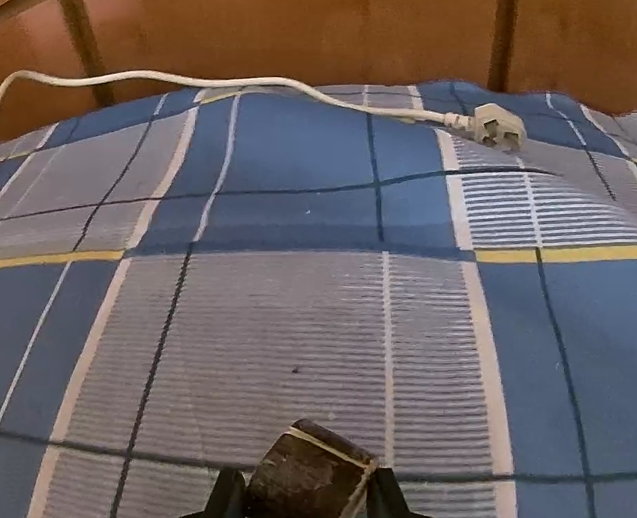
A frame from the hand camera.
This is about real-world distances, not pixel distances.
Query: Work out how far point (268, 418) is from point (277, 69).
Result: 329 millimetres
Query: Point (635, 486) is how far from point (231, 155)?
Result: 280 millimetres
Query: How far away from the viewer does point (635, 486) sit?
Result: 112 millimetres
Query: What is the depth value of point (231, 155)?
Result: 272 millimetres
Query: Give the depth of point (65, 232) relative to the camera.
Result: 238 millimetres
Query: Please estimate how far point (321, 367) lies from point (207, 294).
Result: 66 millimetres
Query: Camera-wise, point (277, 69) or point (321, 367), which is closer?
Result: point (321, 367)
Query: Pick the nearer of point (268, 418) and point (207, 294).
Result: point (268, 418)
